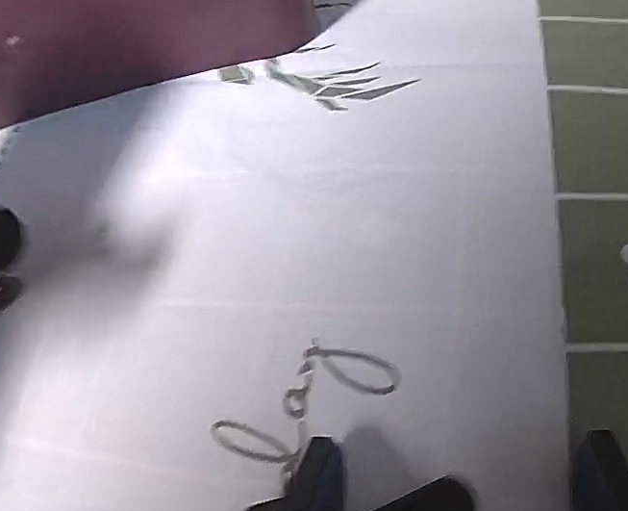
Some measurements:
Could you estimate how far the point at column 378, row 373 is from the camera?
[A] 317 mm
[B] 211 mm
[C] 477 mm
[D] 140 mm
[D] 140 mm
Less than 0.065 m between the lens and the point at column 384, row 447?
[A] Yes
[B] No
[B] No
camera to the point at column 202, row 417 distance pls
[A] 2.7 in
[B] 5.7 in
[B] 5.7 in
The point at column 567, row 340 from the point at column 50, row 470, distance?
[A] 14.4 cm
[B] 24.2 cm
[A] 14.4 cm
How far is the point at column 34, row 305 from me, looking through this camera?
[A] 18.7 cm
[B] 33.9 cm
[A] 18.7 cm
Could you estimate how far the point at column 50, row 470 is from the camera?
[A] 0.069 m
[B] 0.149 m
[B] 0.149 m
